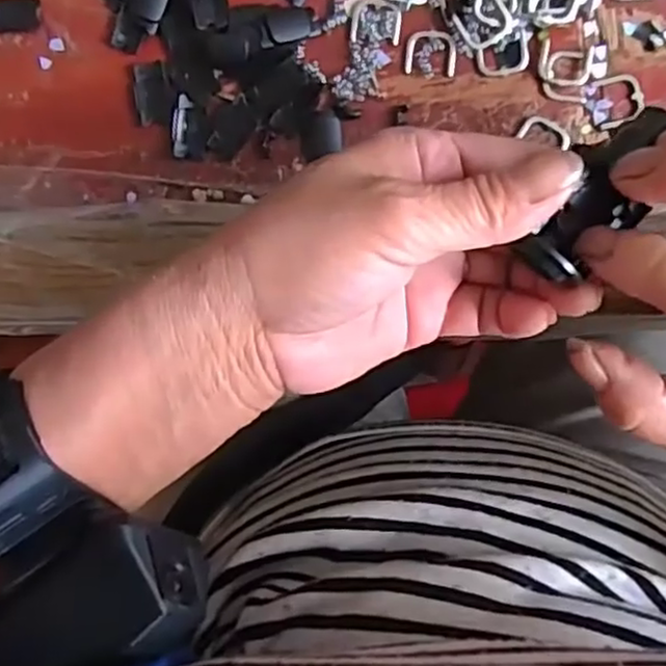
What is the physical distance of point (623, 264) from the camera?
0.183 m

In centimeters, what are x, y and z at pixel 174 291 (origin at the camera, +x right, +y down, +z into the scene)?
(-4.3, -1.1, 18.8)

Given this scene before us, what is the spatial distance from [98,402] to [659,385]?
0.514 ft

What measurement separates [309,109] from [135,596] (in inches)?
7.08

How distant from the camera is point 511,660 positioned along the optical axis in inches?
7.18

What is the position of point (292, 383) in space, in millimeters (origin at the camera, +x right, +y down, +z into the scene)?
(-12, 14, 205)

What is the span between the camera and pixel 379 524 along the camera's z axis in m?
0.279

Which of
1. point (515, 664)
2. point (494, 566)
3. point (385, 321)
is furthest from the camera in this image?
point (494, 566)

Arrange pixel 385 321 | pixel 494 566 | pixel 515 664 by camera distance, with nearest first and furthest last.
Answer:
pixel 515 664 < pixel 385 321 < pixel 494 566

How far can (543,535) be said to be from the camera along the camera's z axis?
0.276 meters

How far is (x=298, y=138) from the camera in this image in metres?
0.270

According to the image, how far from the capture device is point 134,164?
27.4 centimetres

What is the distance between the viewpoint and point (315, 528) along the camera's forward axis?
0.278 m

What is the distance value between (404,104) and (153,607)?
0.193m

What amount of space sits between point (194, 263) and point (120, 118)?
0.381 ft

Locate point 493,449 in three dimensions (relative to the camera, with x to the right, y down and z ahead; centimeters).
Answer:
(6.9, 5.0, 32.5)

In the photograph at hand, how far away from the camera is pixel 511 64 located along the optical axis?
265 millimetres

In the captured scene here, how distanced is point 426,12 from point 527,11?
0.037m

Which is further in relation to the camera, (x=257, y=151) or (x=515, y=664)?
(x=257, y=151)

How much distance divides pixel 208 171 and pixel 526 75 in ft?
0.416

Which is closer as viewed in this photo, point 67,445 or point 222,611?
point 67,445

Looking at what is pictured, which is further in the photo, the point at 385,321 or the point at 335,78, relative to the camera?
the point at 335,78

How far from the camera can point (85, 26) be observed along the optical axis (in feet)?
0.877
